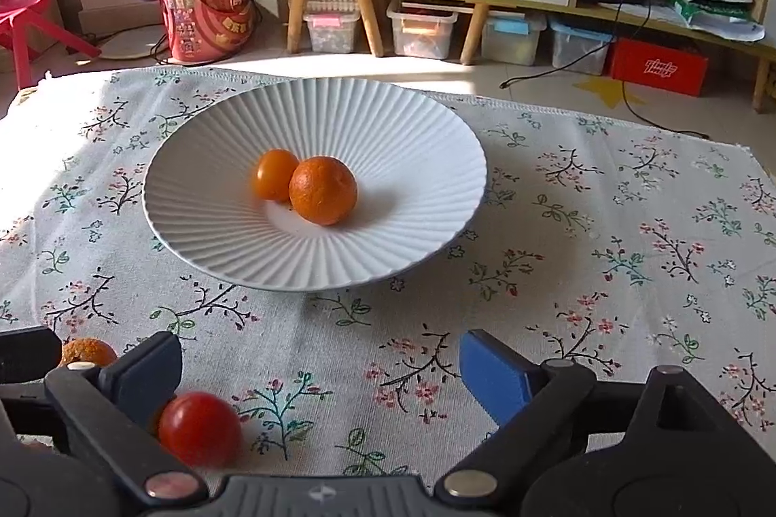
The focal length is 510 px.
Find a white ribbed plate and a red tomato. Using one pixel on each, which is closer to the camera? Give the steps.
White ribbed plate: pixel (392, 112), depth ≈ 35.1 cm
Red tomato: pixel (200, 429), depth ≈ 19.1 cm
Depths: 19.1 < 35.1
Answer: red tomato
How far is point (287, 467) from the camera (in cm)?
20.2
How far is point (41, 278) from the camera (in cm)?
29.3
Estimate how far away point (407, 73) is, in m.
1.145
